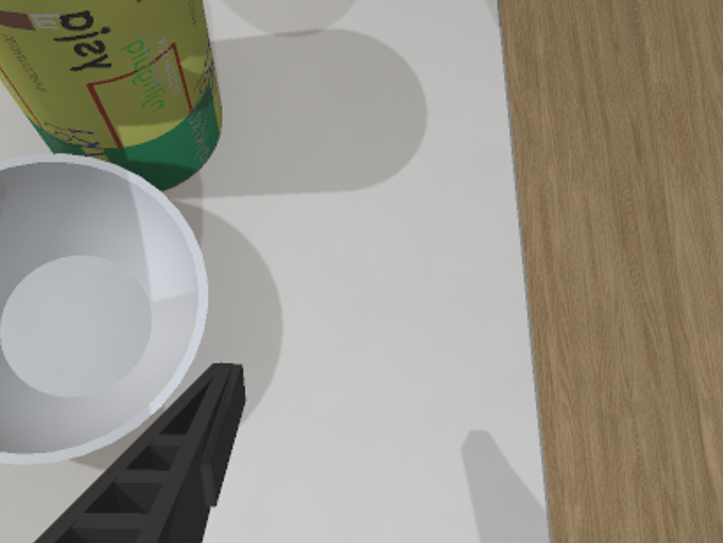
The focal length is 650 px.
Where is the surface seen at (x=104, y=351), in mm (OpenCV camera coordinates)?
(-89, 28, 223)

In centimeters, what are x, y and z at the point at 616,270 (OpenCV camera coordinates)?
(50.5, 0.2, 128.8)

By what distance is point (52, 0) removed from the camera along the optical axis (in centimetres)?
14.9

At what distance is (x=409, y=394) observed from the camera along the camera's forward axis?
9.21 inches

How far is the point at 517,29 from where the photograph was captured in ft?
4.745

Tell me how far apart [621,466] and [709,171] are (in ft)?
2.156

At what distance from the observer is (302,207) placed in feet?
0.830

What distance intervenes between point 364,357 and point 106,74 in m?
0.124

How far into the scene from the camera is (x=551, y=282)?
126.5 cm

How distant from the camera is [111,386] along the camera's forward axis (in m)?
0.220

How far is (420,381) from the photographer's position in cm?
23.6

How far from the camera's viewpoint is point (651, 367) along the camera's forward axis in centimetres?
123.1
